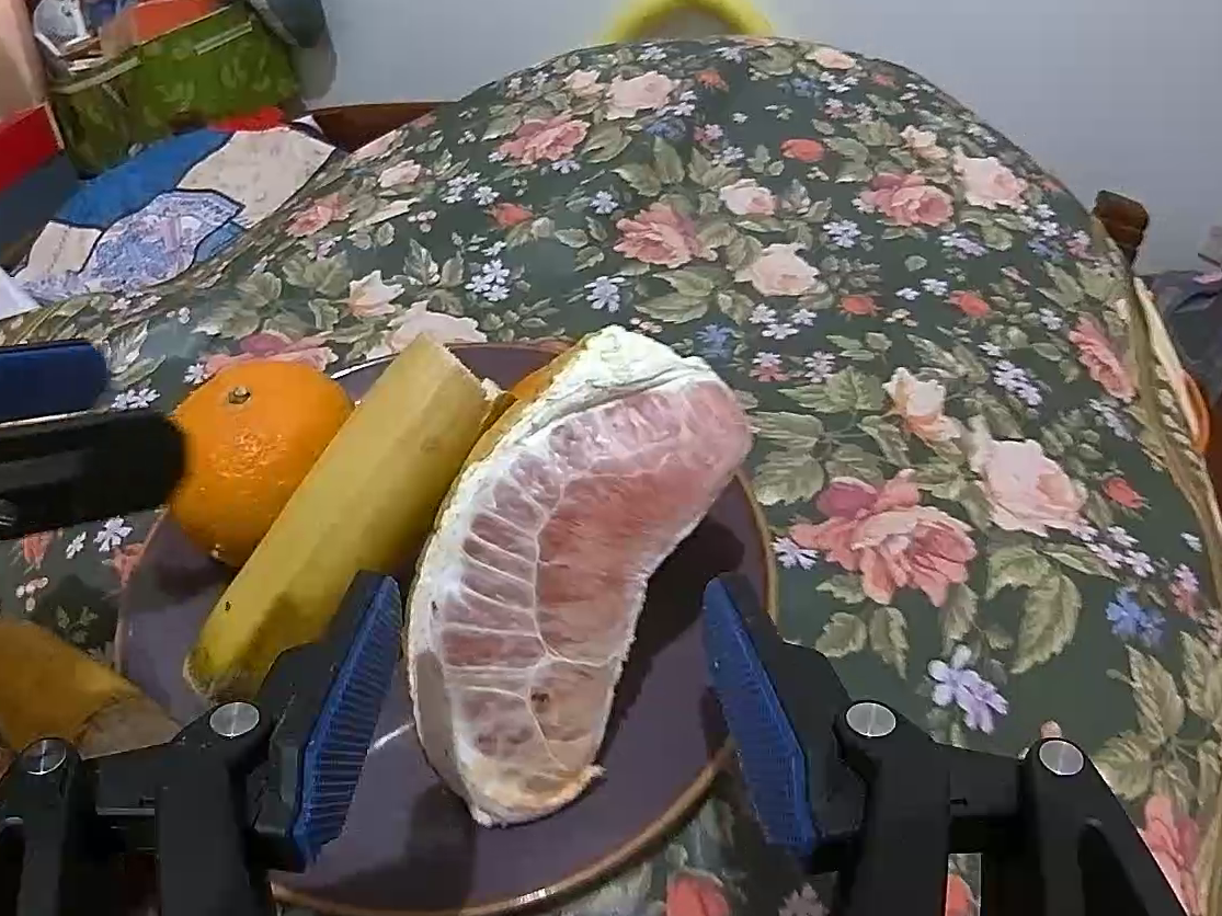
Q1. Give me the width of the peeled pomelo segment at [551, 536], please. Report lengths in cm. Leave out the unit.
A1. 4.8

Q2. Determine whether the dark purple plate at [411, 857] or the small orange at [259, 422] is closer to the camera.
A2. dark purple plate

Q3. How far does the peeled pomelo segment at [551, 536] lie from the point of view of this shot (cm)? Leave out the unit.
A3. 14.1

